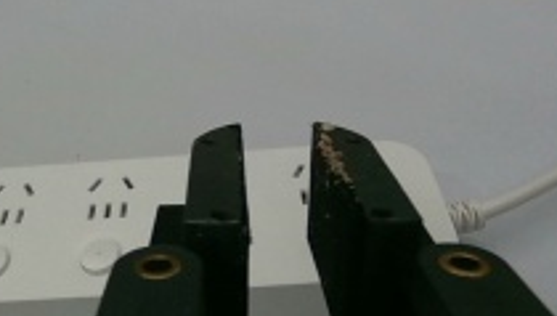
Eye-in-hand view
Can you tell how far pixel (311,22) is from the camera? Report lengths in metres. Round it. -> 0.37 metres
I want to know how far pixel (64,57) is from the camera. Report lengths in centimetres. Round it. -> 35 centimetres
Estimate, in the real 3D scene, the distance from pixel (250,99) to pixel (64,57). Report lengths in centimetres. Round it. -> 13 centimetres
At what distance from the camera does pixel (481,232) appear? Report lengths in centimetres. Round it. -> 25 centimetres
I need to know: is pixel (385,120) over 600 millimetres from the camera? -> No
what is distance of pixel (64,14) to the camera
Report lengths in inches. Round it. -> 15 inches
